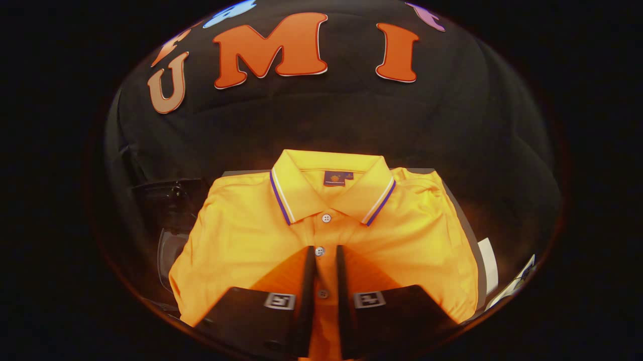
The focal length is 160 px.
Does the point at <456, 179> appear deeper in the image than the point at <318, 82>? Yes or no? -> Yes.
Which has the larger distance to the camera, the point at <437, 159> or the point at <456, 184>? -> The point at <456, 184>.
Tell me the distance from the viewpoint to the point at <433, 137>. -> Approx. 59.3 centimeters.
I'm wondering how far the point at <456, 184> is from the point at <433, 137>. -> Approx. 54.0 centimeters.
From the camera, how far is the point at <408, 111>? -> Approx. 50.7 centimeters.
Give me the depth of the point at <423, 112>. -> Approx. 50.6 centimeters.
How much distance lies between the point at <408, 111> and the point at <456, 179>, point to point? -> Approx. 68.6 centimeters.
